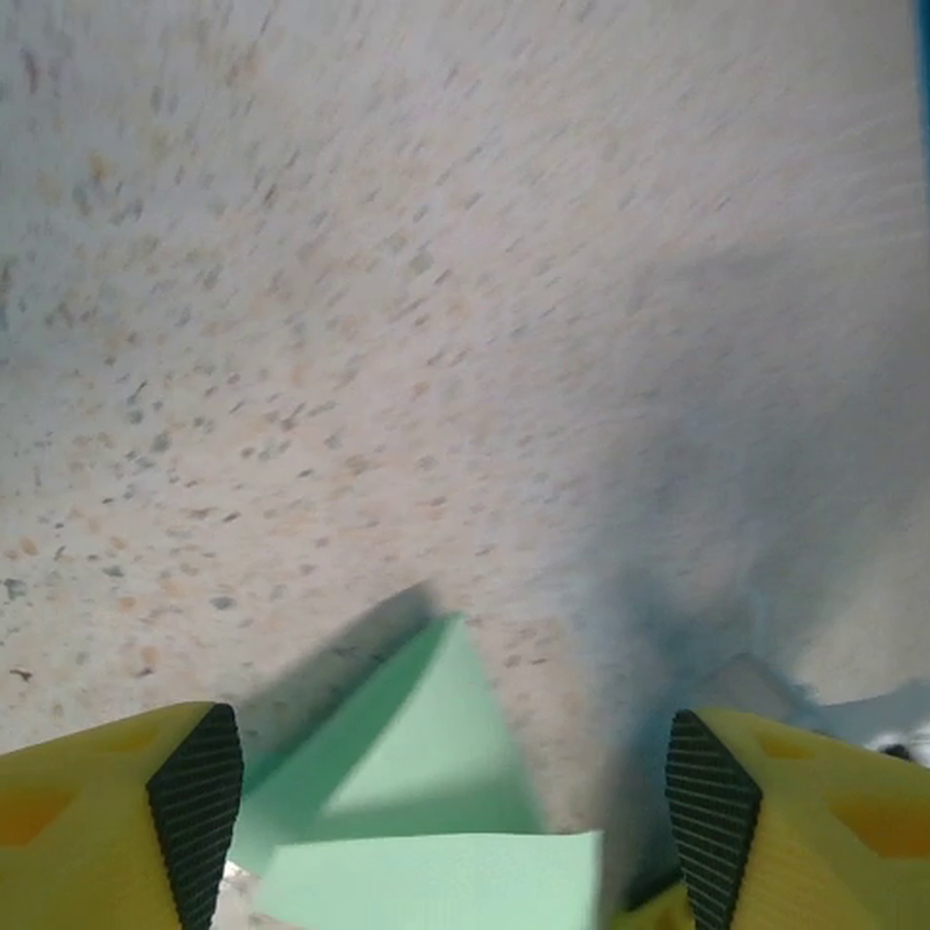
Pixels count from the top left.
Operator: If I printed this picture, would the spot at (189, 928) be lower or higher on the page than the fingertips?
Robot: lower
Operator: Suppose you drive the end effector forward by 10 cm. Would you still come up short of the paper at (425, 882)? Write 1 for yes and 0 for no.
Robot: 0
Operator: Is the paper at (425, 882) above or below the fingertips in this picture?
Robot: below
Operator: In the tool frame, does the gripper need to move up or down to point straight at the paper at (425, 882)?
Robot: down
